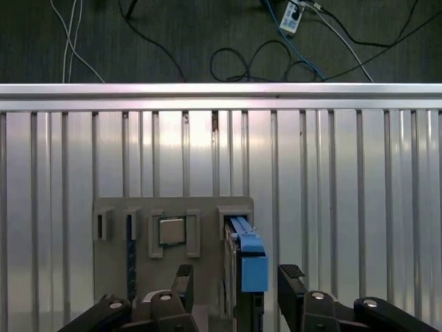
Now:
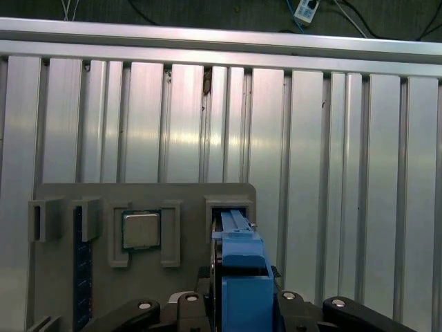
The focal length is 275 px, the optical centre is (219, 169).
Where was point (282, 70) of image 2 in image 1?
[269, 110]
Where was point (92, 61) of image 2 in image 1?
[130, 112]
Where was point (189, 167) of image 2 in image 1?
[205, 184]
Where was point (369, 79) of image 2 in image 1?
[333, 112]
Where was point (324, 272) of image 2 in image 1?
[308, 255]
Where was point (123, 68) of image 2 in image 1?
[152, 115]
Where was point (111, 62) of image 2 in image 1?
[143, 112]
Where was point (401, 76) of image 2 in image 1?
[357, 109]
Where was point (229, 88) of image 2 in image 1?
[231, 126]
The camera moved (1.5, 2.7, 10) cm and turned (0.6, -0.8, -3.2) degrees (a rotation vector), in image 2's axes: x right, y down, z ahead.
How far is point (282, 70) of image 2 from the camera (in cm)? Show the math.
In image 1: (269, 110)
Lens distortion: small
Without the rotation = (269, 110) rotated by (-0.6, 0.8, 3.2) degrees = (276, 116)
Disparity in y = 116 - 70 = 46 px
Pixels from centre = 116 - 169 = -53 px
Depth = (focal length * move down - pixels from centre * move ahead) / disparity = (275 * 2.7 - (-53) * 10) / 46 = (742.5 - (-530)) / 46 = 1272.5 / 46 = 27.7 cm
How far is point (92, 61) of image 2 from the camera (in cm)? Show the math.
In image 1: (130, 112)
Lens distortion: small
Without the rotation = (130, 112) rotated by (-0.6, 0.8, 3.2) degrees = (138, 110)
Disparity in y = 110 - 61 = 49 px
Pixels from centre = 110 - 169 = -59 px
Depth = (focal length * move down - pixels from centre * move ahead) / disparity = (275 * 2.7 - (-59) * 10) / 49 = (742.5 - (-590)) / 49 = 1332.5 / 49 = 27.2 cm
